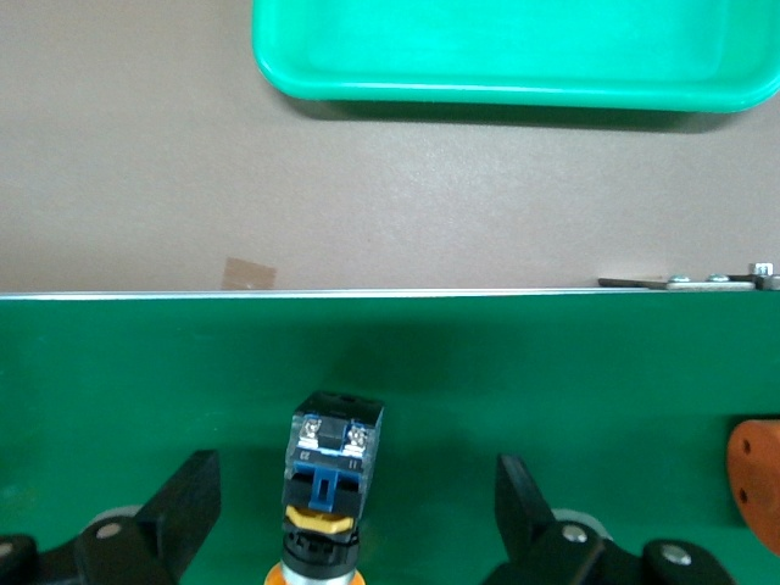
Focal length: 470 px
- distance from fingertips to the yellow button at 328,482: 1.7 cm
